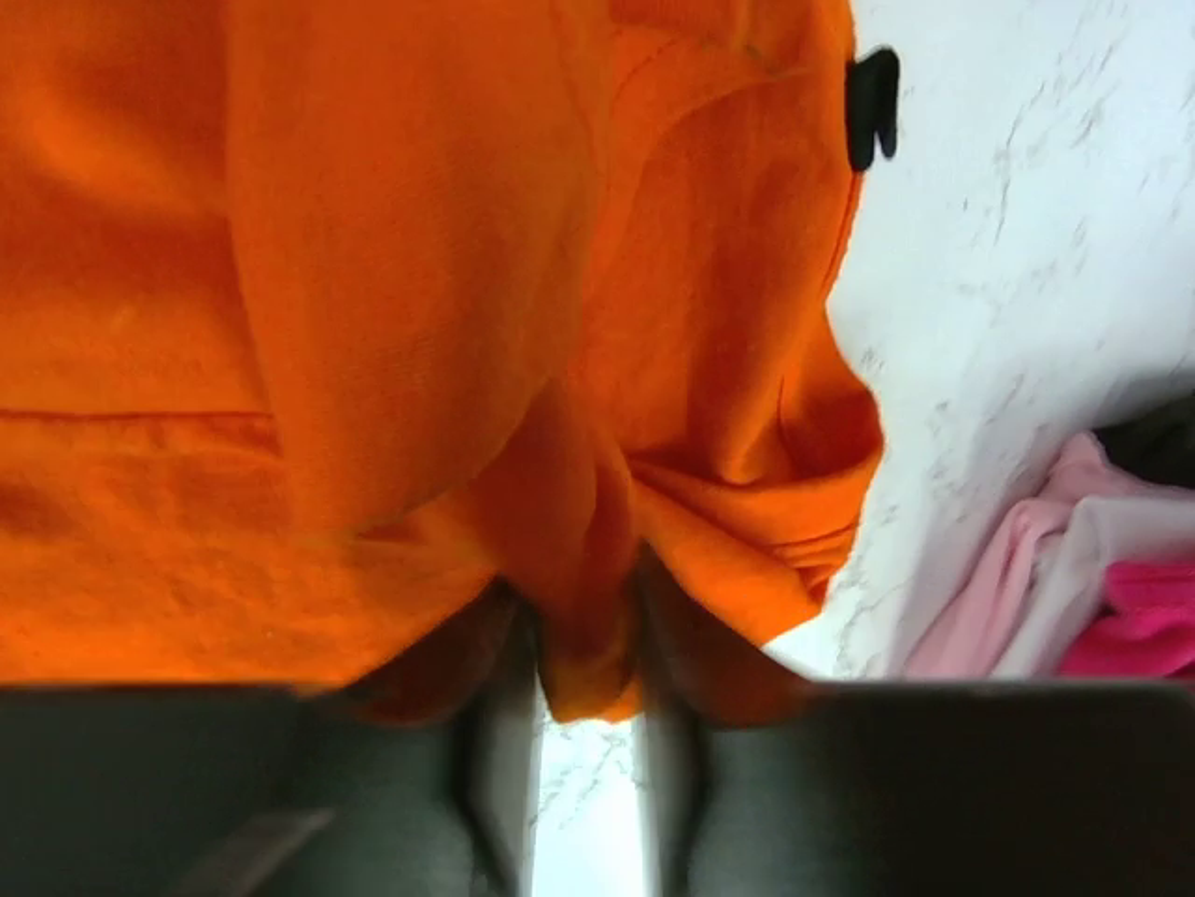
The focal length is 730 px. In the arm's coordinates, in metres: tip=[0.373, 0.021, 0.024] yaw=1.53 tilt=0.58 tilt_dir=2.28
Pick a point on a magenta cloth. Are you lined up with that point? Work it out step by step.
Magenta cloth: pixel (1143, 636)
Going straight down, the gripper lands at: (561, 524)
Offset right in the picture ≈ 0.146 m
Offset up in the picture ≈ -0.047 m
Picture right, in the arm's axes = (cos(yaw), sin(yaw)) = (cos(1.53), sin(1.53)) = (0.041, 0.999)
Picture up, in the arm's axes = (-sin(yaw), cos(yaw)) = (-0.999, 0.041)
Move = offset right * picture right + offset up * picture up = 0.146 * (0.041, 0.999) + (-0.047) * (-0.999, 0.041) = (0.053, 0.144) m
Goal = tip + move = (0.373, 0.021) + (0.053, 0.144) = (0.426, 0.165) m
Length of the move = sqrt(0.053^2 + 0.144^2) = 0.153 m
Lined up (within 0.02 m)? 0.153 >= 0.02, so no
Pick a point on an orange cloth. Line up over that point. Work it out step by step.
Orange cloth: pixel (366, 279)
Going straight down, the gripper lands at: (561, 524)
Offset right in the picture ≈ -0.036 m
Offset up in the picture ≈ 0.062 m
Picture right, in the arm's axes = (cos(yaw), sin(yaw)) = (cos(1.53), sin(1.53)) = (0.041, 0.999)
Picture up, in the arm's axes = (-sin(yaw), cos(yaw)) = (-0.999, 0.041)
Move = offset right * picture right + offset up * picture up = -0.036 * (0.041, 0.999) + 0.062 * (-0.999, 0.041) = (-0.063, -0.033) m
Goal = tip + move = (0.373, 0.021) + (-0.063, -0.033) = (0.310, -0.012) m
Length of the move = sqrt((-0.063)^2 + (-0.033)^2) = 0.071 m
Already lined up (within 0.02 m)? 0.071 >= 0.02, so no
